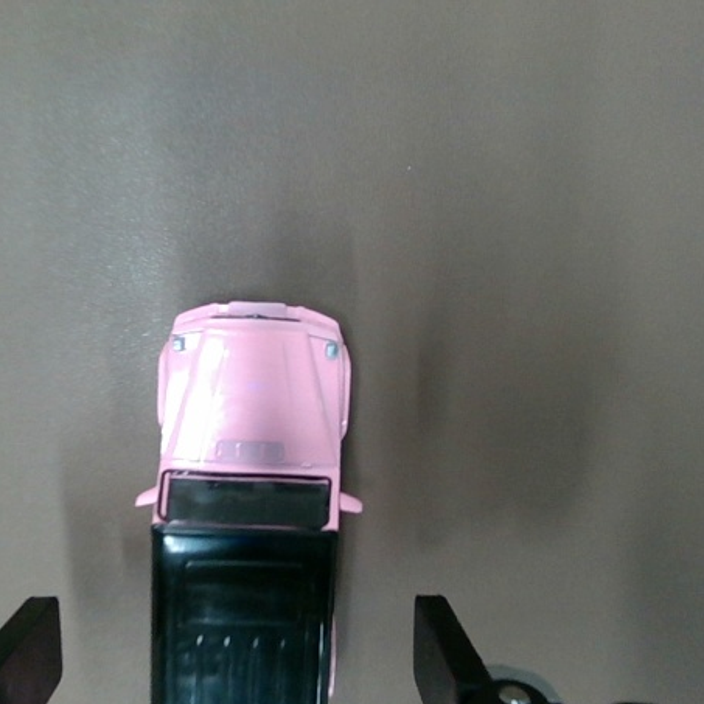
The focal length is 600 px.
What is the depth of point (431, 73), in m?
0.169
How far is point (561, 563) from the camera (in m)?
0.187
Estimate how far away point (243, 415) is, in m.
0.151
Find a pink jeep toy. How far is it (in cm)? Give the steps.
Location: (249, 501)
Edge pixels: (153, 523), (338, 523)
Apparent size = 338 - 153 = 185 px
Actual size ≈ 4.3 cm
Distance from the camera = focal length * actual size / apparent size = 600 * 4.3 / 185 = 13.9 cm
